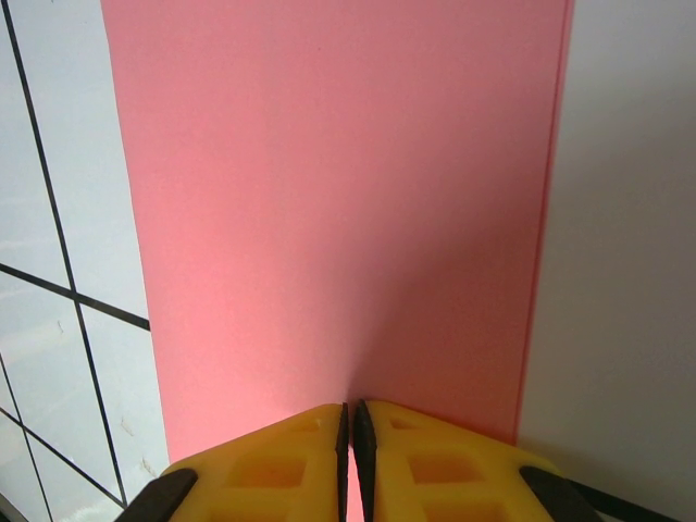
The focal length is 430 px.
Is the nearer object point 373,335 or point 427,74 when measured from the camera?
point 427,74

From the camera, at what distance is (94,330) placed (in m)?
0.152

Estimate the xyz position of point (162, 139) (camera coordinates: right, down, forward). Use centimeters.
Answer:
(-4.4, -3.0, 10.2)

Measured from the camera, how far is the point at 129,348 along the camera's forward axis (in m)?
0.141

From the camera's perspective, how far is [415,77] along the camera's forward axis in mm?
66

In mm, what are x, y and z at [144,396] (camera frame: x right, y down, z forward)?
(-69, 45, 145)

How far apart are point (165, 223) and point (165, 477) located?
0.067 metres

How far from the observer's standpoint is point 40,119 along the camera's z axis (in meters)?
0.130

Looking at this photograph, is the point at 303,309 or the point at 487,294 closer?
the point at 487,294

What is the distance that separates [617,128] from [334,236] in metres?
0.048

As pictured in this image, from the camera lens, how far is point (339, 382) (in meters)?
0.093

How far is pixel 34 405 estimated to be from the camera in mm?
214

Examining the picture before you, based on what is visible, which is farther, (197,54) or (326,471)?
(197,54)

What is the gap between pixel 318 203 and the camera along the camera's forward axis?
83mm

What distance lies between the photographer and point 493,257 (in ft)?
0.221

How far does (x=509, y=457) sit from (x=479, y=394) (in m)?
0.012

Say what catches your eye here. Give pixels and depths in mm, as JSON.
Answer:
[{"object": "table", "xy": [630, 216], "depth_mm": 56}]

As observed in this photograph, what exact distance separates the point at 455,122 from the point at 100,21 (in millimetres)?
92
